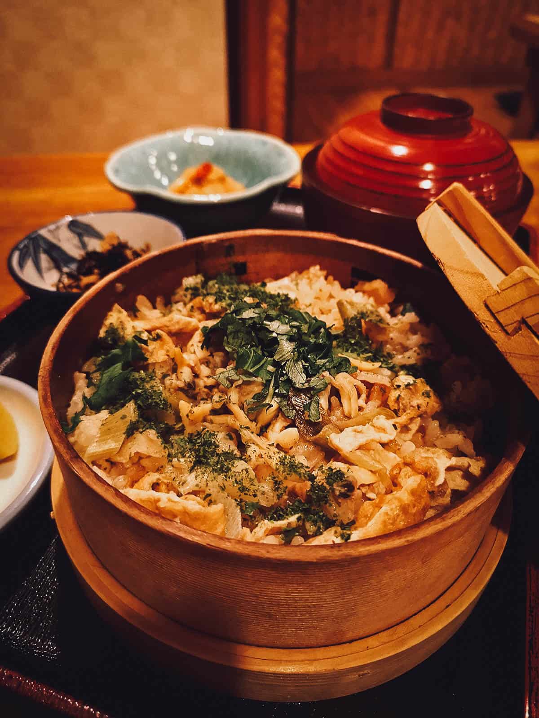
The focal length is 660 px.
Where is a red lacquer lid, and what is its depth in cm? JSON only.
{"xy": [418, 156], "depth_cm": 30.9}
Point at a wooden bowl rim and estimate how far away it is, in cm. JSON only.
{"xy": [225, 541], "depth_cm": 17.7}
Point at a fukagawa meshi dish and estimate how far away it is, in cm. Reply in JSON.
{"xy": [280, 410], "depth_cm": 23.4}
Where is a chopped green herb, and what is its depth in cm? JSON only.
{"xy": [276, 352], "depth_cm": 24.7}
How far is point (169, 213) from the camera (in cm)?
38.1
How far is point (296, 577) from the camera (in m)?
0.179
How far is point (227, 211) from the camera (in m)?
0.371
